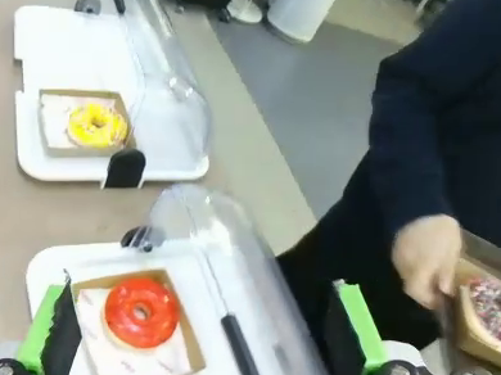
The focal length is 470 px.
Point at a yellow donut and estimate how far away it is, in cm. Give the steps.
Position in the image: (96, 126)
Opposite edges: (68, 125), (126, 125)
Size in the image = 126 - 68 = 58 px
True size ≈ 9.3 cm
Distance from the camera = focal length · true size / size in the image = 470 · 9.3 / 58 = 75.4 cm
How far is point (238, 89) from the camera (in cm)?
261.6
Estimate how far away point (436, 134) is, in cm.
49.7
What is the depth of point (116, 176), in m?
0.666
